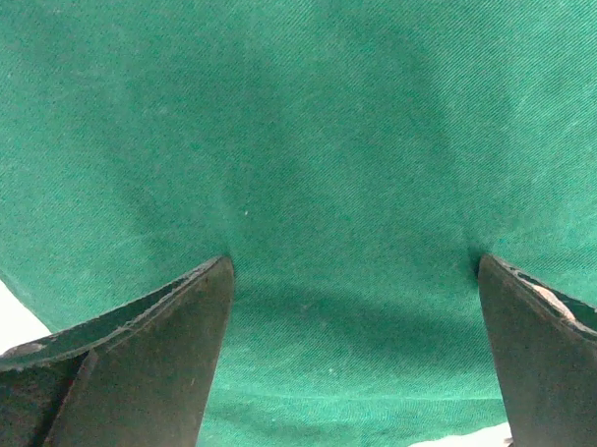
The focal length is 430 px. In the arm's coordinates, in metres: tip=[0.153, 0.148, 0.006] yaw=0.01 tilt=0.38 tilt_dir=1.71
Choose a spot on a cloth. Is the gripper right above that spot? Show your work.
Cloth: at (347, 130)
Going straight down, the gripper lands at: (353, 259)
Gap right in the picture: about -0.002 m
Gap up in the picture: about 0.047 m
Picture right, in the arm's axes = (cos(yaw), sin(yaw)) = (cos(0.01), sin(0.01)) = (1.000, 0.010)
Picture up, in the arm's axes = (-sin(yaw), cos(yaw)) = (-0.010, 1.000)
Move = gap right * picture right + gap up * picture up = -0.002 * (1.000, 0.010) + 0.047 * (-0.010, 1.000) = (-0.002, 0.047) m
Target = tip + move = (0.153, 0.148) + (-0.002, 0.047) = (0.151, 0.195) m
Distance to move = sqrt((-0.002)^2 + 0.047^2) = 0.047 m
Lined up (within 0.02 m)? 0.047 >= 0.02, so no
